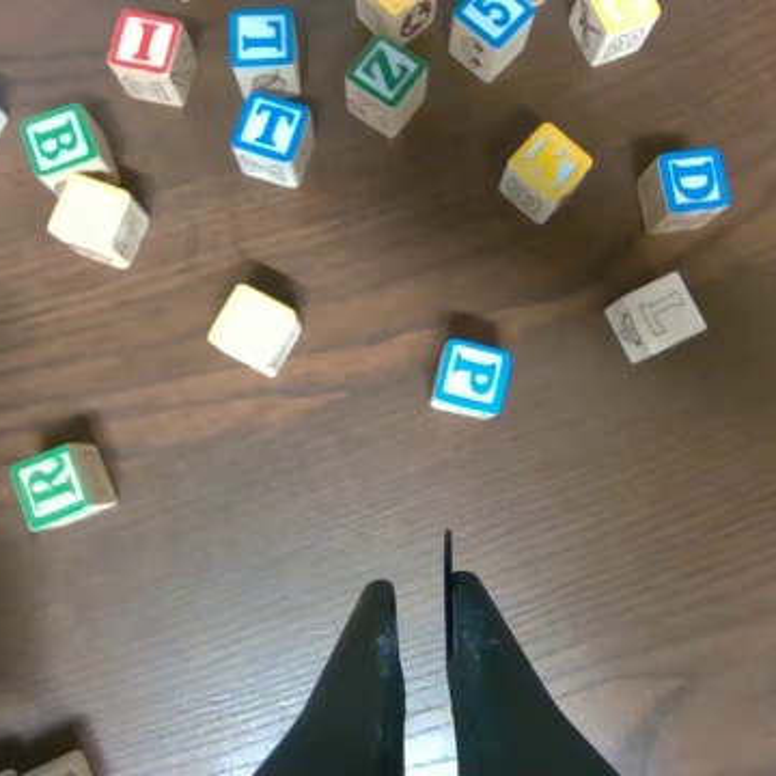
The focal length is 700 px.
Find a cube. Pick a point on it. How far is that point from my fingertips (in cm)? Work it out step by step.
Where the fingertips would meet: at (406, 641), depth ≈ 9.5 cm
Cube: at (656, 315), depth ≈ 32.5 cm
Forward = object depth - fingertip depth = 32.5 - 9.5 = 23.0 cm
Right of the fingertips ≈ 11.6 cm
Down from the fingertips ≈ -6.7 cm
Total distance = sqrt(forward^2 + right^2 + down^2) = sqrt(23.0^2 + 11.6^2 + (-6.7)^2) = 26.6 cm
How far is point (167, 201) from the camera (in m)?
0.354
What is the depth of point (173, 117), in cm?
36.1
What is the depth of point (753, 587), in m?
0.341
